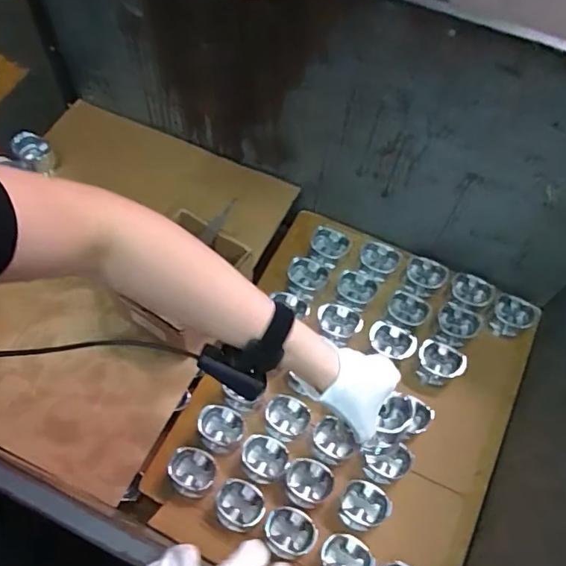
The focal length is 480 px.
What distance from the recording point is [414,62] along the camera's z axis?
0.773 meters

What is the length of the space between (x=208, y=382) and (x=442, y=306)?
453 mm

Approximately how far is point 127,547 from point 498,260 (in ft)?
2.704

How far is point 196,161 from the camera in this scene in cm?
105.6

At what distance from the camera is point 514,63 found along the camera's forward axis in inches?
27.98

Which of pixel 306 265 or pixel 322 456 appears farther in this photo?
pixel 306 265

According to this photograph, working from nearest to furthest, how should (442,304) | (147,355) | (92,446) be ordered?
(92,446) → (147,355) → (442,304)

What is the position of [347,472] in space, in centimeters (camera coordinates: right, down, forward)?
(10.3, 31.4, 74.1)

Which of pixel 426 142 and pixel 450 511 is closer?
pixel 450 511

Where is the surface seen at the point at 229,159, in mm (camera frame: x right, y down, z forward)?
(-116, -232, 1064)

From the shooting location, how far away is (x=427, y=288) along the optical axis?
0.938m

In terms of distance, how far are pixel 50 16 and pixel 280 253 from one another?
59.3cm

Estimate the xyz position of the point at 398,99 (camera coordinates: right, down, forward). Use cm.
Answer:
(17.1, -26.0, 82.6)

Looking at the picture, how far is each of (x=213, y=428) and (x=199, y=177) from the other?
511 mm

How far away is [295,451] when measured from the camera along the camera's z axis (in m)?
0.748

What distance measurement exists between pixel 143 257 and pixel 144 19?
686mm

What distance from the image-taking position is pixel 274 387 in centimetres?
82.9

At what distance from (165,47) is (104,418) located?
655 millimetres

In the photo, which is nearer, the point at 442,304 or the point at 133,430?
the point at 133,430

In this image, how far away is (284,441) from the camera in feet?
2.470

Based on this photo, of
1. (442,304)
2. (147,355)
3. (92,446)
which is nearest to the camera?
(92,446)

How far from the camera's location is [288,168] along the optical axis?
1030mm

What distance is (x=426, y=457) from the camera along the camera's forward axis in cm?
83.7
